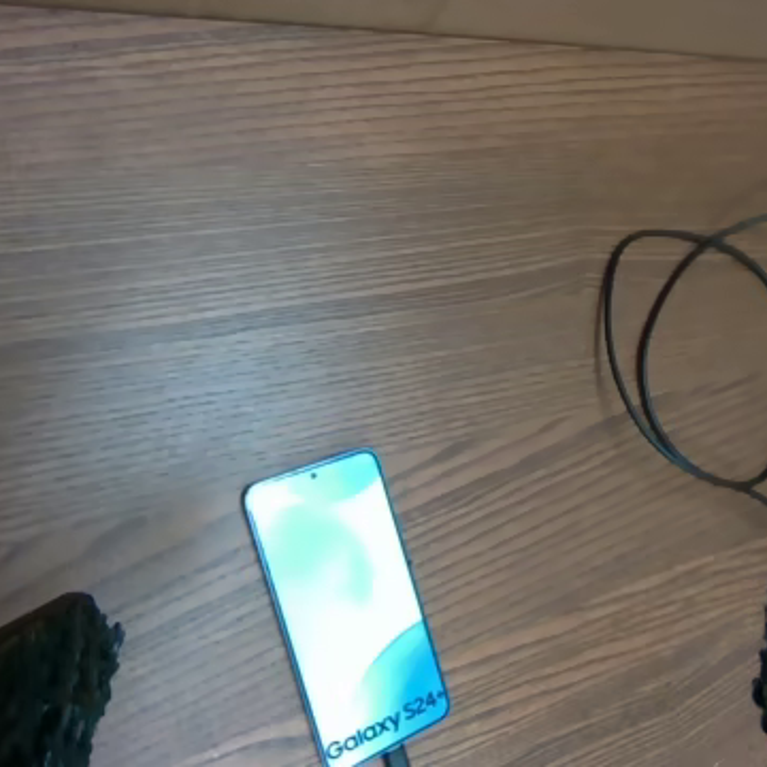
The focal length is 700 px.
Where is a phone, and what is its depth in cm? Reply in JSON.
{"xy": [320, 512], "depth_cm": 36.7}
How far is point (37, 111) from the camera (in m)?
0.336
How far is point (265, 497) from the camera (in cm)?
35.6
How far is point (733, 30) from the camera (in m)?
0.525
